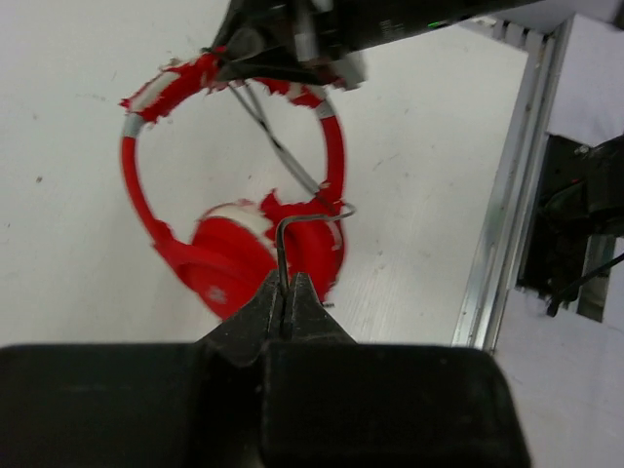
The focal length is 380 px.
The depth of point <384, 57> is 19 inches.
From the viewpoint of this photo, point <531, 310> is 17 inches away.
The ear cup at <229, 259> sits 9 inches from the camera.
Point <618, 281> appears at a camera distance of 18 inches.
